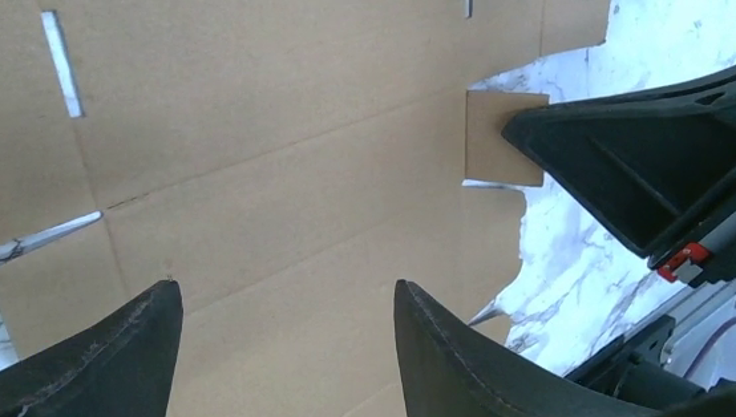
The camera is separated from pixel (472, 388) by 0.081 m.
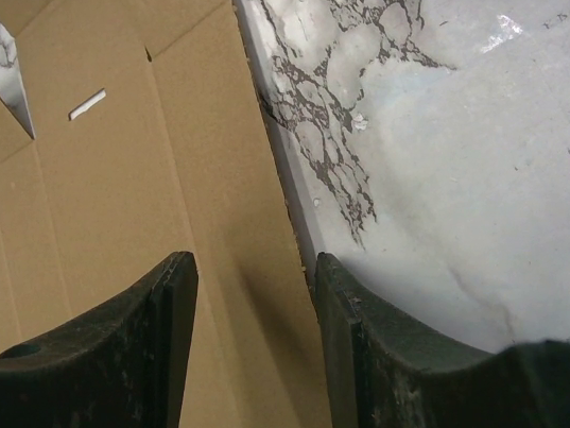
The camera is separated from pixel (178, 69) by 0.179 m.
